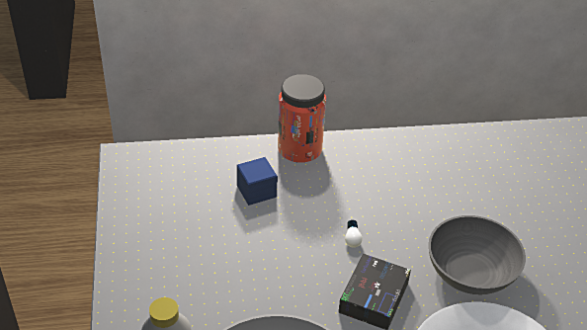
In this photo, of the bowl at <475, 254> and the spot at pixel <64, 154>, the more distant one is the spot at pixel <64, 154>.
The range from the camera to the spot at pixel <28, 89> is 272 centimetres.
The range from the camera to the box at <375, 291> is 105 centimetres.
The depth of the block at <256, 181> is 116 centimetres.
